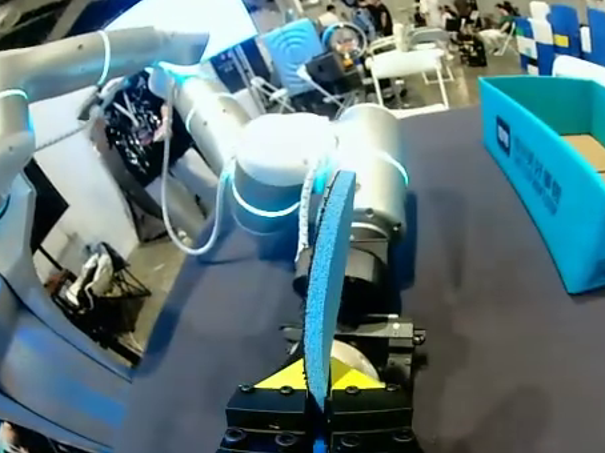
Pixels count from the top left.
At what distance from the camera does the spot at pixel (227, 447) appear, in cm? -> 6.0 cm
Estimate the camera's range to the spot at pixel (403, 104). Report lengths in cm. -> 274.4 cm
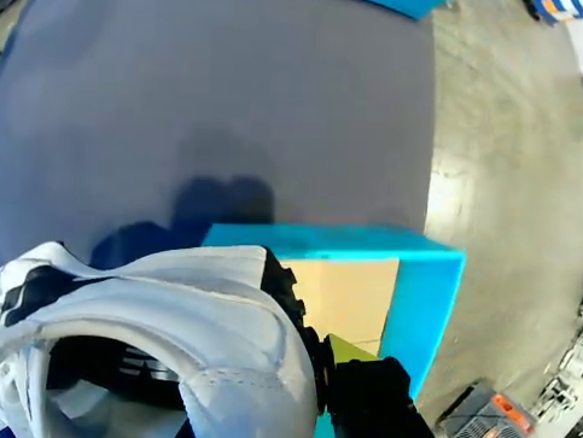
At what distance from the camera does the shoe near (182, 345) appear, in cm? -> 6.7 cm
Estimate the camera's range to the spot at pixel (378, 111). Report lengths in cm. -> 34.8 cm
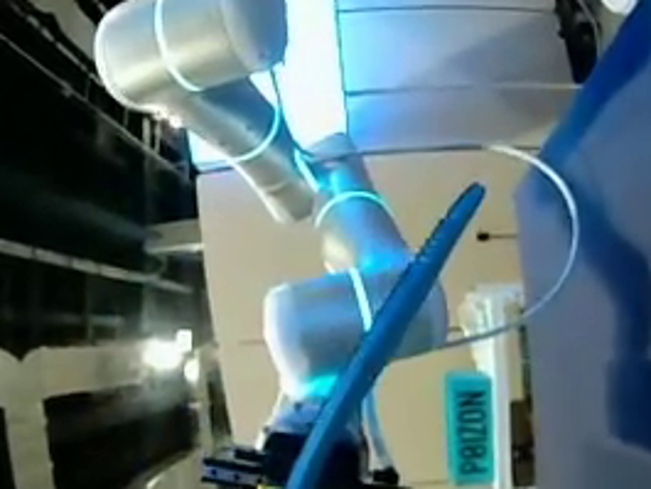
At what distance from the camera does the spot at pixel (576, 133) appear, in cm? -> 68.3 cm
Estimate the camera's range to the spot at pixel (94, 146). Report lengths in cm. -> 570.9 cm
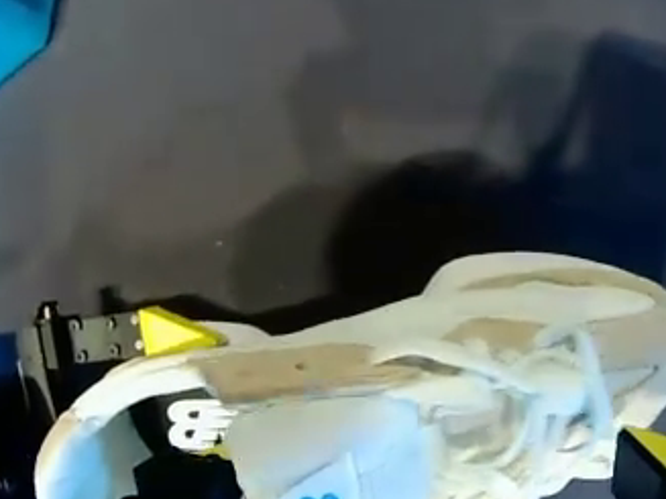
At what distance from the camera does the spot at pixel (233, 129) appear, in cm? -> 21.6 cm
Estimate the camera's range to the spot at pixel (544, 267). Report lengths in cm. -> 16.3 cm
